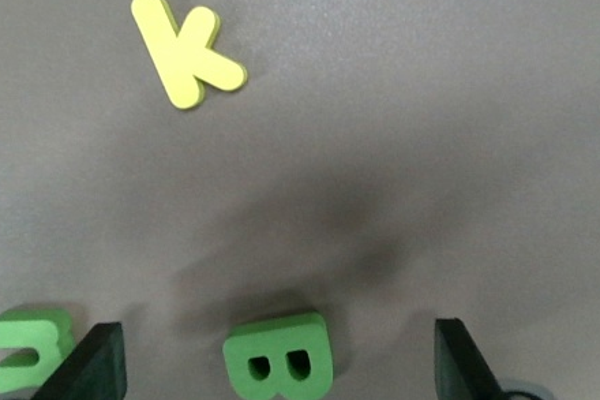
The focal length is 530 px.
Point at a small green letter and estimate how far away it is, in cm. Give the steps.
Location: (274, 356)
Edges: (228, 372), (330, 354)
Span in pixels = sqrt((330 - 228)**2 + (372 - 354)**2) = 104 px
Real span ~ 3.1 cm
Depth = focal length * real span / span in pixels = 530 * 3.1 / 104 = 15.8 cm
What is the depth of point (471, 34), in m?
0.149
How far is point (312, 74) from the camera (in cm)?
15.1
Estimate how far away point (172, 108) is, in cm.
15.4
